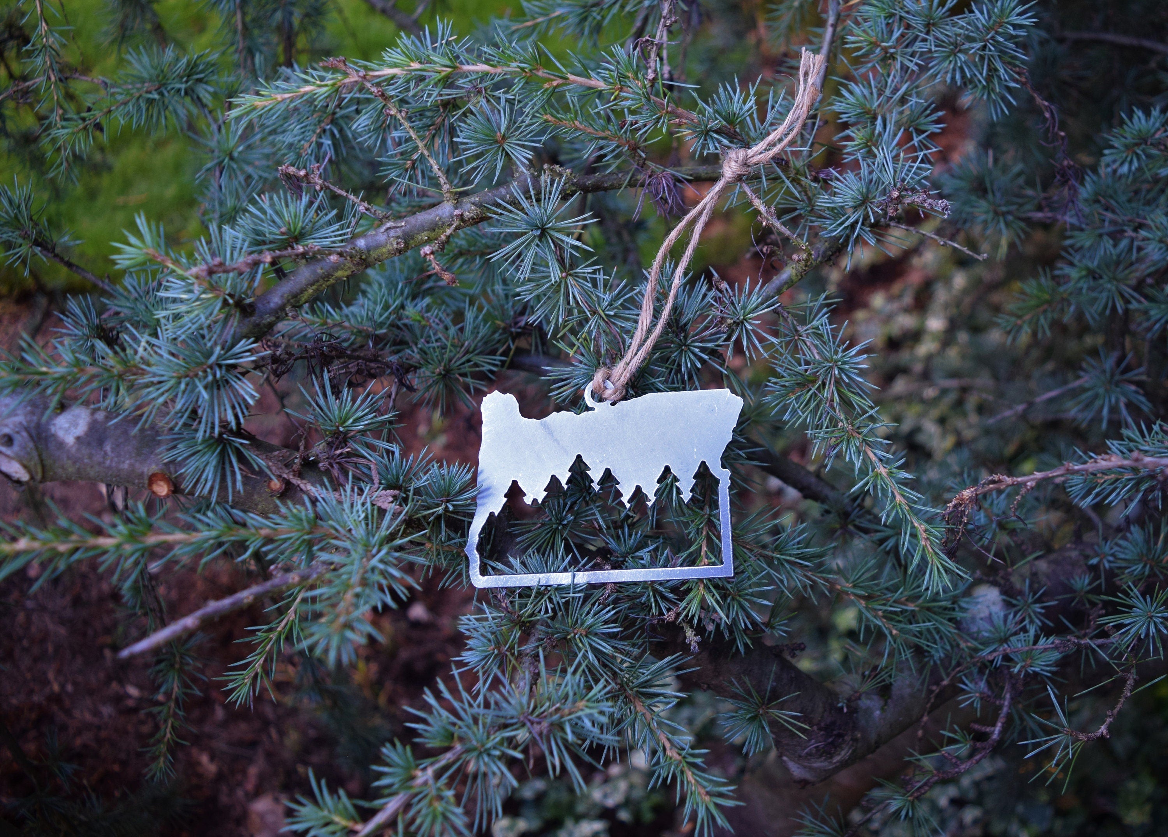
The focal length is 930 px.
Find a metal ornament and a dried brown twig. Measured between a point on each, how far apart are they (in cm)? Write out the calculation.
Metal ornament: at (604, 448), depth ≈ 28.0 cm
Dried brown twig: at (324, 185), depth ≈ 28.5 cm
Gap across the image ≈ 11.9 cm
Depth gap = 28.5 - 28.0 = 0.5 cm
Total distance = √(gap across the image² + depth gap²) = √(11.9² + 0.5²) = 11.9 cm
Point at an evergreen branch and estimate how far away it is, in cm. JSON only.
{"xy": [470, 69], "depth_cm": 28.7}
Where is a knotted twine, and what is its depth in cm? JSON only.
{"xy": [697, 221], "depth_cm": 28.3}
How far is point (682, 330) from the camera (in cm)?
29.3
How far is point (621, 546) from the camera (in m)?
0.28
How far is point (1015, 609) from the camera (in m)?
0.35
